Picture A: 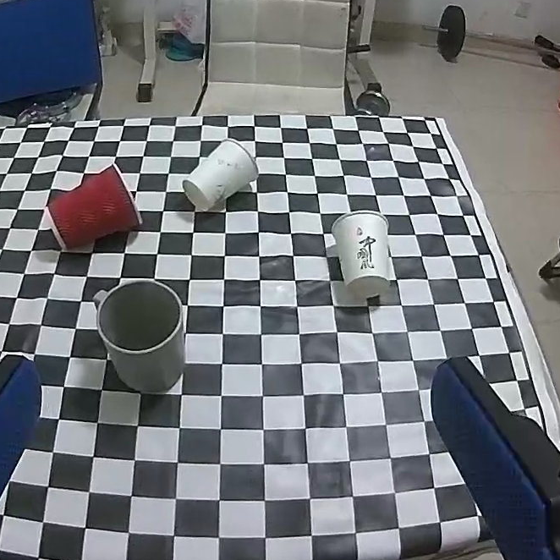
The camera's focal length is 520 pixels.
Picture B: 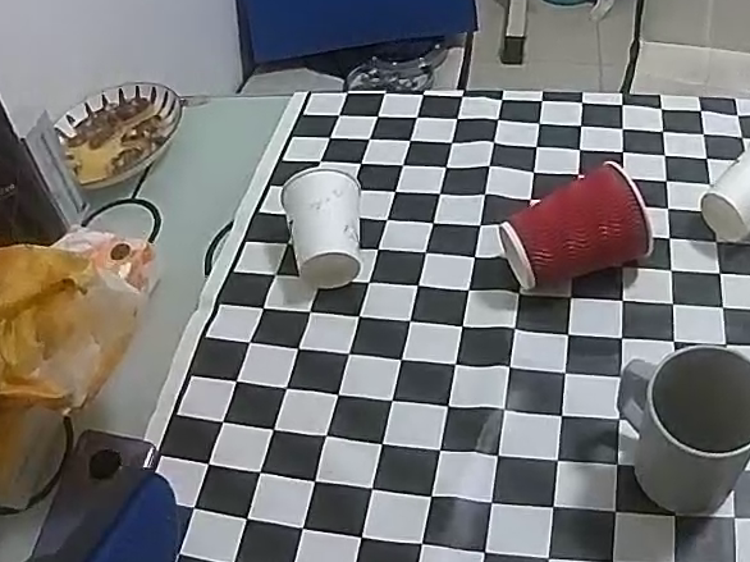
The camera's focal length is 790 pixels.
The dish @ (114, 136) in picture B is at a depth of eighty-three centimetres.
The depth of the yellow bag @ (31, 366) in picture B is forty-five centimetres.
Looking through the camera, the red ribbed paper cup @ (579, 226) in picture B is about sixty-three centimetres away.
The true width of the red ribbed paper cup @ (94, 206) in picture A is eleven centimetres.
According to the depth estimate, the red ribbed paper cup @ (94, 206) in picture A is sixty-four centimetres from the camera.
